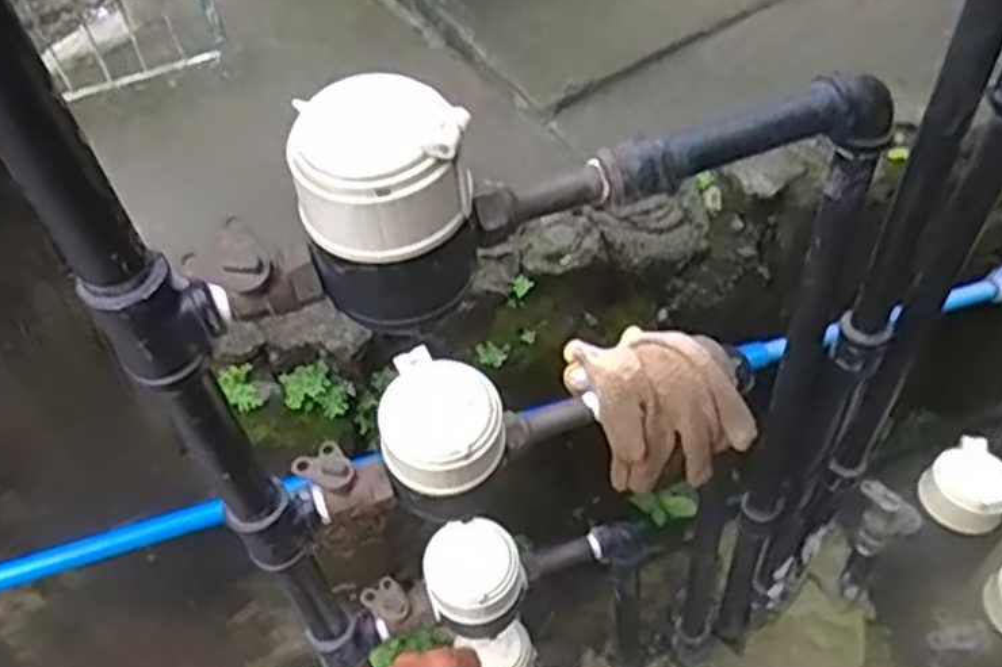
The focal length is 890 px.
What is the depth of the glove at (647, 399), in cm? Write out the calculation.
Edges: (563, 383), (738, 383)
True size ~ 13.6 cm
Apparent size = 738 - 563 = 175 px
Distance from the camera = focal length * true size / apparent size = 890 * 13.6 / 175 = 69.2 cm
